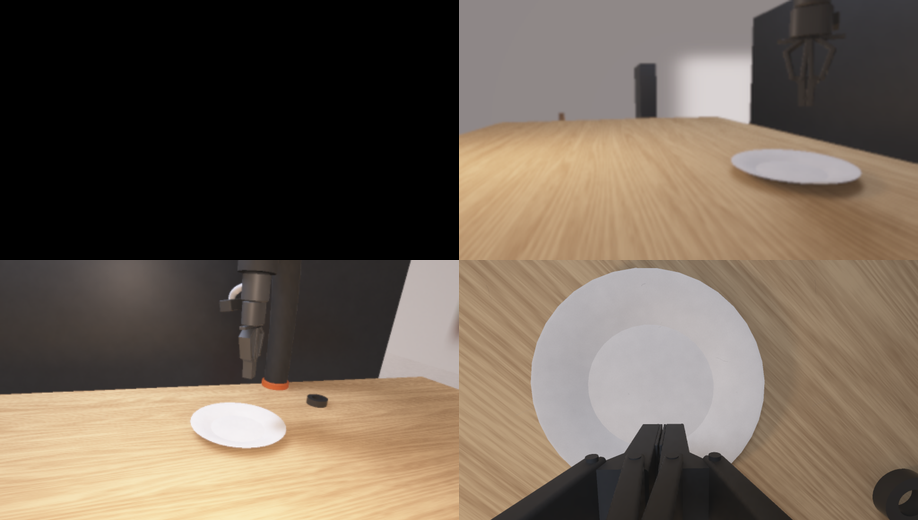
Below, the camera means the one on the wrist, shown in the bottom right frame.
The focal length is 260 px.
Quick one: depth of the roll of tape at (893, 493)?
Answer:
10.7 inches.
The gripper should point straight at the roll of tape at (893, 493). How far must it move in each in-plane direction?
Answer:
Right by 9.2 inches and down by 4.0 inches.
